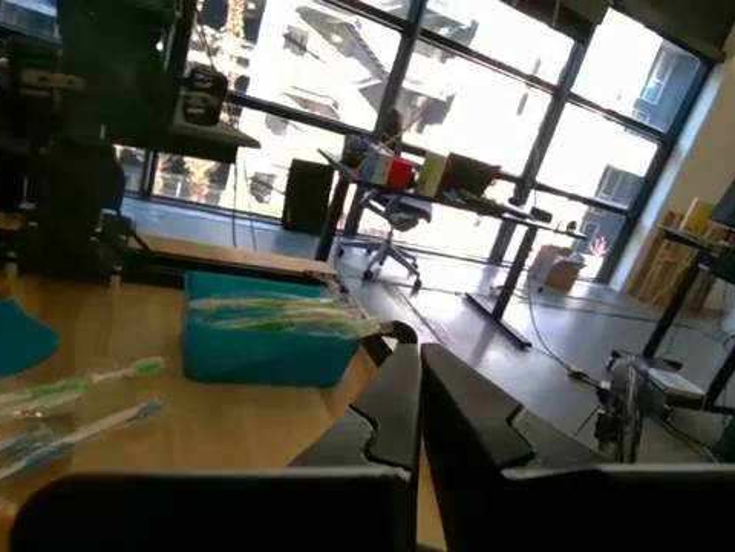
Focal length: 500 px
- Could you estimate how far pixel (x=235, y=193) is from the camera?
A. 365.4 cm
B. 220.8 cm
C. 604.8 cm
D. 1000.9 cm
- A.
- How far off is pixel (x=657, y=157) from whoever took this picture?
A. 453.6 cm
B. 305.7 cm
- A.
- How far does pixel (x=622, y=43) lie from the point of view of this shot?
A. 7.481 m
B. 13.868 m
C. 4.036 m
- C.
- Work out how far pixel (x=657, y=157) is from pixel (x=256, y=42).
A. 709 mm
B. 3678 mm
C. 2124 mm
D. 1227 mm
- B.
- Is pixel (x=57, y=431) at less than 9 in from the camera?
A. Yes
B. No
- B.
